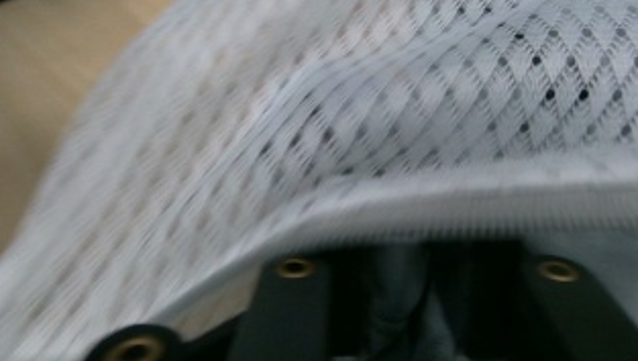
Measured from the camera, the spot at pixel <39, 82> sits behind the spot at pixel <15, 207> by 3.3cm.
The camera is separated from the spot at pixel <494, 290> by 7.3cm.
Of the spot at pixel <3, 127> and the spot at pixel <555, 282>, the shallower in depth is the spot at pixel <555, 282>.
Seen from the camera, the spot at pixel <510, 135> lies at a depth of 10.3cm.
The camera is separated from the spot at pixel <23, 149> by 18.3cm.
